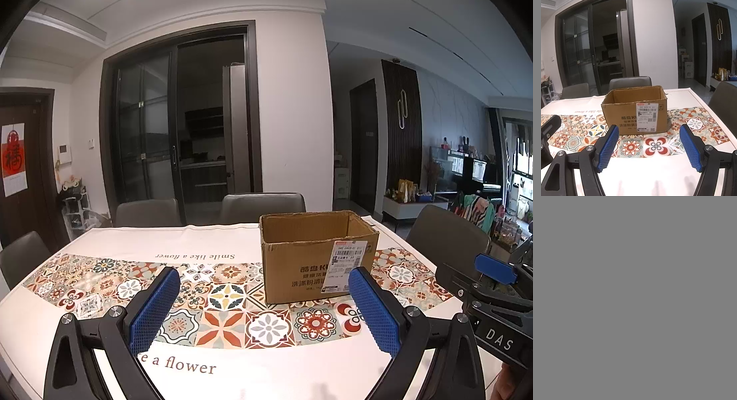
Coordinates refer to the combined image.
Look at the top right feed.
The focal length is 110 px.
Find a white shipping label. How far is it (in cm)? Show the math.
Location: (647, 116)
Endpoints: (636, 117), (657, 117)
Apparent span = 657 − 636 = 21 px
True span ≈ 7.4 cm
Distance from the camera = focal length × true span ÷ apparent span = 110 × 7.4 ÷ 21 = 38.8 cm
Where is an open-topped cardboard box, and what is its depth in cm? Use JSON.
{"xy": [629, 115], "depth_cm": 37.4}
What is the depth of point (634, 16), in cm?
124.6
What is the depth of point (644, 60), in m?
1.517
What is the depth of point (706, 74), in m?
2.680
